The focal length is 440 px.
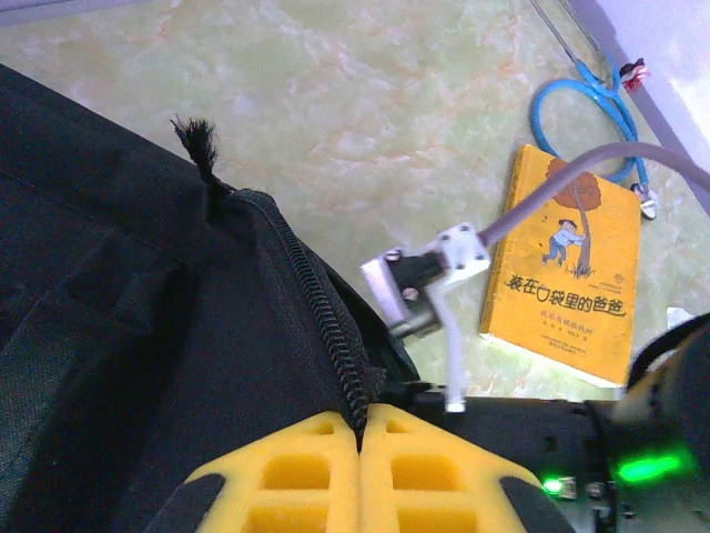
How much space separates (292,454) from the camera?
7.1 centimetres

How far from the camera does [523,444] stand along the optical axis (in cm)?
16.2

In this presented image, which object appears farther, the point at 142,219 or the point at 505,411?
the point at 142,219

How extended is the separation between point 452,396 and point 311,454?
0.410 feet

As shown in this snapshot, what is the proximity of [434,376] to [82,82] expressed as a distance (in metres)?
0.36

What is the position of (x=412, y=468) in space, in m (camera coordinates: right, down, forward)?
(0.009, 0.033, 0.071)

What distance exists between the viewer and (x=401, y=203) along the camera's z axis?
0.40m

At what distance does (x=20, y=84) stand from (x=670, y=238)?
62.9 cm

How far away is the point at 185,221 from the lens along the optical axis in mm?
288

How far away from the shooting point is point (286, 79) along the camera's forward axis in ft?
1.29

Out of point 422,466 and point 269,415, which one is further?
point 269,415

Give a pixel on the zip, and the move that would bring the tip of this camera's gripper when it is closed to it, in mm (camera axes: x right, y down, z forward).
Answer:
[333, 344], offset (-6, -11, 7)

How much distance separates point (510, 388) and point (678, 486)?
0.29 meters

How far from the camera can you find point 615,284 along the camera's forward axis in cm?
42.3

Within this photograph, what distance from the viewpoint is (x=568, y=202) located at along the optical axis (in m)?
0.44

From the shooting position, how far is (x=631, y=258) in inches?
17.23

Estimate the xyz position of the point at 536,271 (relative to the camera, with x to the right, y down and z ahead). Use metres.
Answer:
(0.169, 0.005, 0.405)

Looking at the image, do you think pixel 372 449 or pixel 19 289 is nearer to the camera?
pixel 372 449

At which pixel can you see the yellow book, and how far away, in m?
[566,267], 0.415 m
